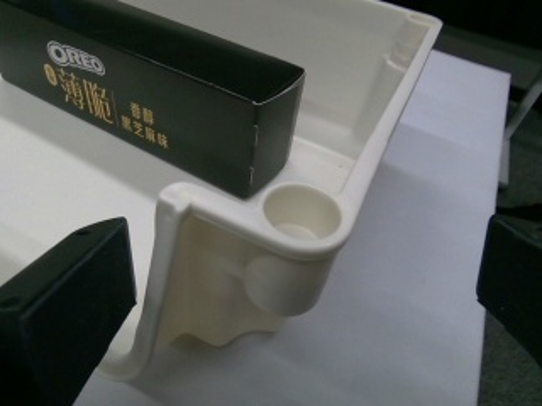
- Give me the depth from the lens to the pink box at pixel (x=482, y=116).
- Not in frame.
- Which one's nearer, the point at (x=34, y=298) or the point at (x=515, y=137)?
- The point at (x=34, y=298).
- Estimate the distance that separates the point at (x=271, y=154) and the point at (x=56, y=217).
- 102 millimeters.
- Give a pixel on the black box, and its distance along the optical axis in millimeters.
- (x=144, y=102), 180 millimeters
